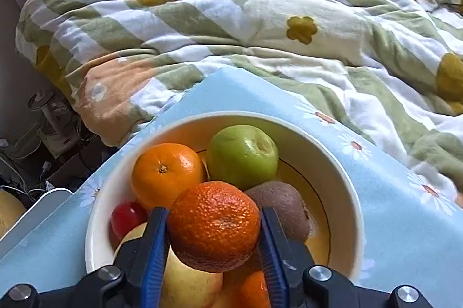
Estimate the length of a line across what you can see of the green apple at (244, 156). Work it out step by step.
Physical size ≈ 5.1 cm
Edges: (209, 144), (276, 168)
Apparent size = √((276 − 209)² + (168 − 144)²) = 71 px
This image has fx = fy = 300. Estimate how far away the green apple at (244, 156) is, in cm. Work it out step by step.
Distance from the camera = focal length × physical size / apparent size = 300 × 5.1 / 71 = 21.5 cm
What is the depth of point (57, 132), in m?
1.089
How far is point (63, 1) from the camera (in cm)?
71.4
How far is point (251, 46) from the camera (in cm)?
62.4
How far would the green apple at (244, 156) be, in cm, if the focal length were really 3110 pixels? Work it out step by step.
Distance from the camera = focal length × physical size / apparent size = 3110 × 5.1 / 71 = 223.4 cm
